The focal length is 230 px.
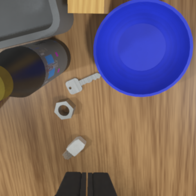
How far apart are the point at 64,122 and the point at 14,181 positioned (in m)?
0.16

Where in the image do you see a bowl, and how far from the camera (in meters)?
[143,47], 0.289 meters

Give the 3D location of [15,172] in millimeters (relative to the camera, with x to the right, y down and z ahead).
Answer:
(-144, 130, 401)

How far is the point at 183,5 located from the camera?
0.27m

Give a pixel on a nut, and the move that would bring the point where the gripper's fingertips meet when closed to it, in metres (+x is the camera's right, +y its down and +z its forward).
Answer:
[62,112], offset (-0.046, -0.028, 0.217)

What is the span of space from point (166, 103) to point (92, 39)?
129 mm

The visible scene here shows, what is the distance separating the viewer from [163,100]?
0.31 meters

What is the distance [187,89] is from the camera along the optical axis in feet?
0.98

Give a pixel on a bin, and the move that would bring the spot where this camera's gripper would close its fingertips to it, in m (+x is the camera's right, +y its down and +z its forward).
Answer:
(8, 23), offset (-0.115, -0.150, 0.192)

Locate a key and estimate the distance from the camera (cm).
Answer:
[79,83], 32.1 cm

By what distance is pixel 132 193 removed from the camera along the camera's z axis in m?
0.37

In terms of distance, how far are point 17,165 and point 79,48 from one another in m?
0.23

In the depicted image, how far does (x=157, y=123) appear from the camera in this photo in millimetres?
322

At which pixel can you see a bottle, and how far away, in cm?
[21, 70], 20.4 cm

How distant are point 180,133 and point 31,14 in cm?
25.4

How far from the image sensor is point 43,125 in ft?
1.18

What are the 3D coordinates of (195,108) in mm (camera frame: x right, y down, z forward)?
(125, 13, 306)

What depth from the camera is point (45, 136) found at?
1.195 ft

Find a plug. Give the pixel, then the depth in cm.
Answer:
(74, 148), 34.5 cm

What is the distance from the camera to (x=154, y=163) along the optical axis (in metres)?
0.34
